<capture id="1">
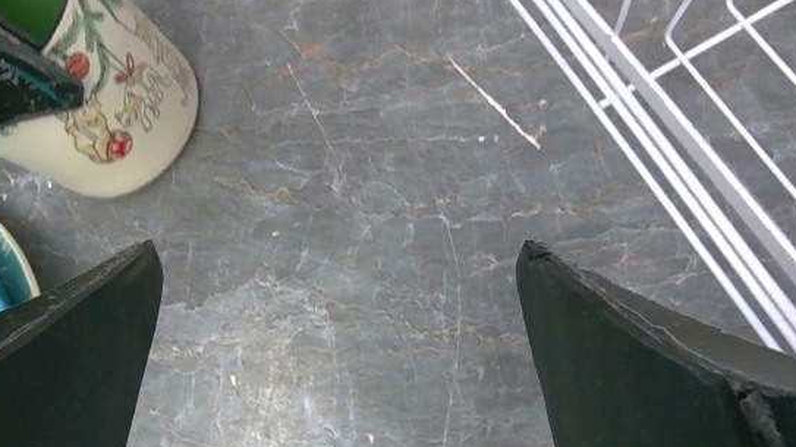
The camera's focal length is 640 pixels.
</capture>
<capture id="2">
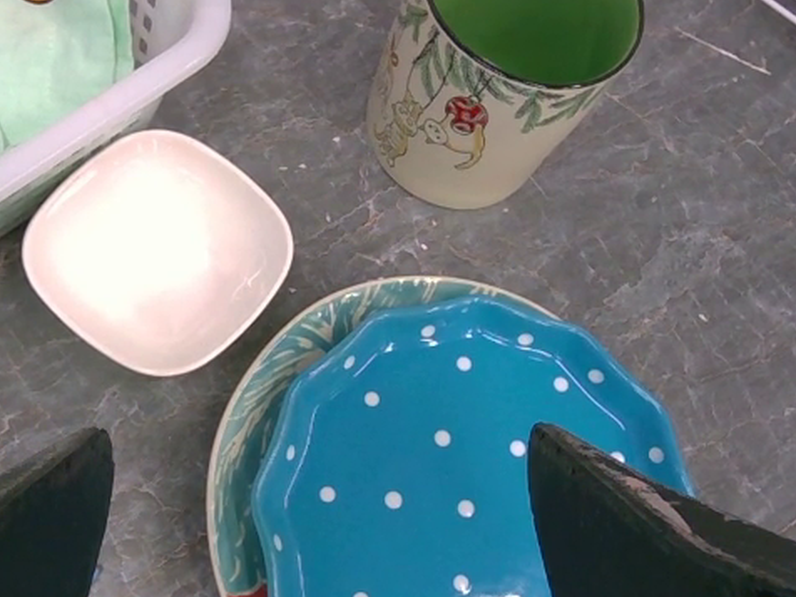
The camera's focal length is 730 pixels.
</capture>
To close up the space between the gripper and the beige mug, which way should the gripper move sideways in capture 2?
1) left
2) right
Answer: 2
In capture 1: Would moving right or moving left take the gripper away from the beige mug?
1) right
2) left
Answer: 1
